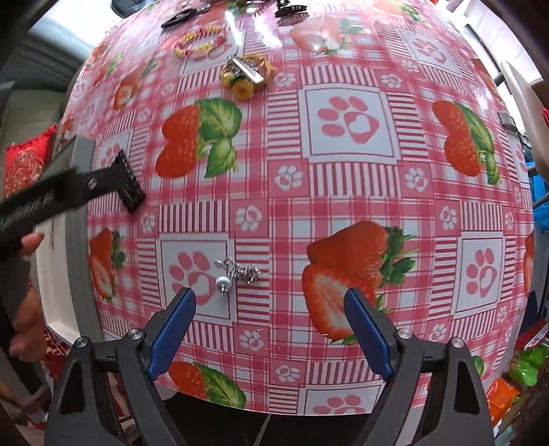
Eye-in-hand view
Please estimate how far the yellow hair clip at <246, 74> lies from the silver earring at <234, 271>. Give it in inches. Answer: ~6.5 inches
